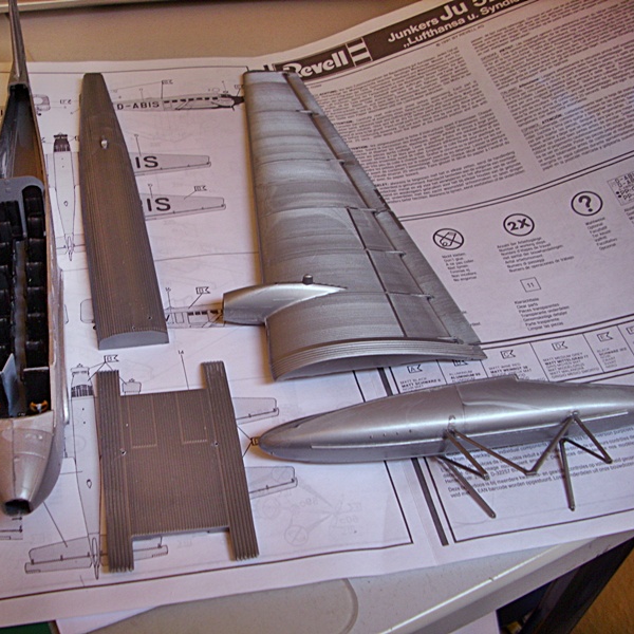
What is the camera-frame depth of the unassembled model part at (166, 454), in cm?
30.2
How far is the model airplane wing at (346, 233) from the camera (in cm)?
39.5
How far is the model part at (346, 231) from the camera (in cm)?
39.5
